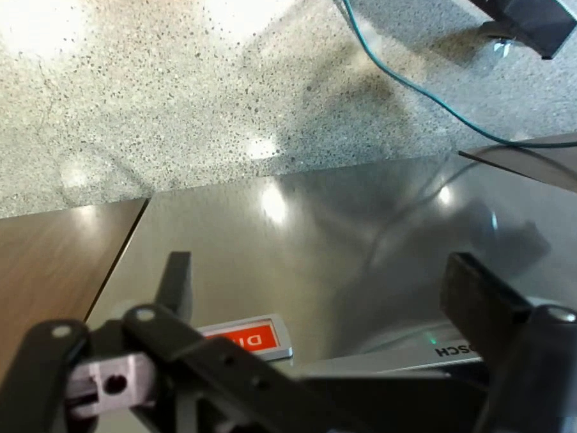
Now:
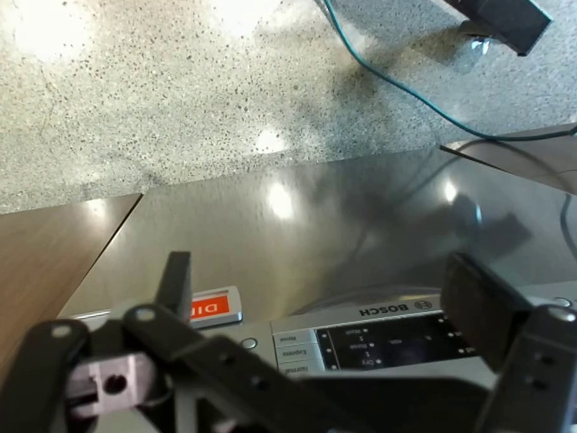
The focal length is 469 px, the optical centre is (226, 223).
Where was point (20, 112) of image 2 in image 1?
[16, 110]
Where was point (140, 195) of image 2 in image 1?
[146, 199]
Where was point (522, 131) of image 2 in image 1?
[541, 137]
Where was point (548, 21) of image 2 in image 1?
[575, 23]
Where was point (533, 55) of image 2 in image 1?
[554, 58]
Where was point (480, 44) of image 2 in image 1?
[502, 46]
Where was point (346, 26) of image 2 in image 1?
[363, 25]
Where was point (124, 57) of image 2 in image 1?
[129, 54]
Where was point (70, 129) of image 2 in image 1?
[70, 129]
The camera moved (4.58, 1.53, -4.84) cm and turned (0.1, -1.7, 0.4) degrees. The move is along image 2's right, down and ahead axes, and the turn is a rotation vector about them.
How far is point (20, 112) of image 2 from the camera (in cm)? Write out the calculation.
Same point in image 1: (16, 110)
Lens distortion: small
Corrected for the turn = (16, 110) rotated by (-0.1, 1.7, -0.4) degrees = (32, 114)
Disparity in x = 32 − 20 = 12 px
Pixels from centre = 32 − 226 = -194 px
Depth = (focal length × move right − pixels from centre × move ahead) ÷ disparity = (469 × 4.58 − (-194) × (-4.84)) ÷ 12 = (2148.02 − 938.96) ÷ 12 = 1209.06 ÷ 12 = 100.8 cm
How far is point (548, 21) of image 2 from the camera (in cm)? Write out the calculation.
Same point in image 1: (575, 23)
Lens distortion: small
Corrected for the turn = (575, 23) rotated by (-0.1, 1.7, -0.4) degrees = (595, 17)
Disparity in x = 595 − 548 = 47 px
Pixels from centre = 595 − 226 = 369 px
Depth = (focal length × move right − pixels from centre × move ahead) ÷ disparity = (469 × 4.58 − 369 × (-4.84)) ÷ 47 = (2148.02 − (-1785.96)) ÷ 47 = 3933.98 ÷ 47 = 83.7 cm
